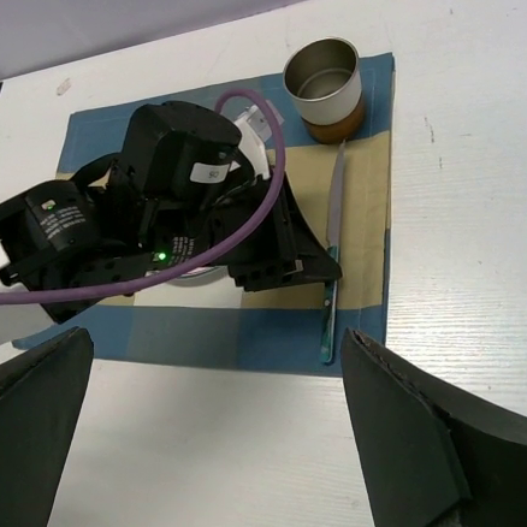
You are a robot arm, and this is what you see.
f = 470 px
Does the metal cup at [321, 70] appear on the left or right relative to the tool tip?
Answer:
Right
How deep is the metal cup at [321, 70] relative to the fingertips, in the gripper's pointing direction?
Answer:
42.3 cm
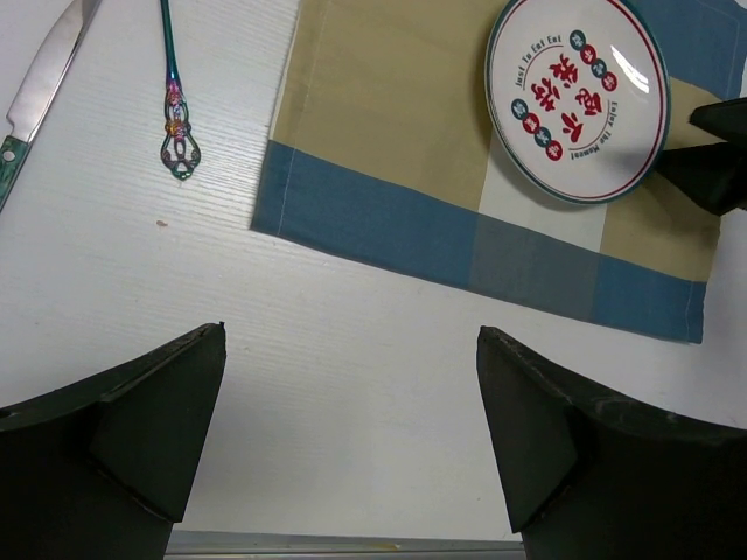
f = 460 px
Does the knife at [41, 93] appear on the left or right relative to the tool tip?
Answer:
Left
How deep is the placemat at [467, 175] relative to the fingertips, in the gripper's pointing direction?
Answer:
23.2 cm
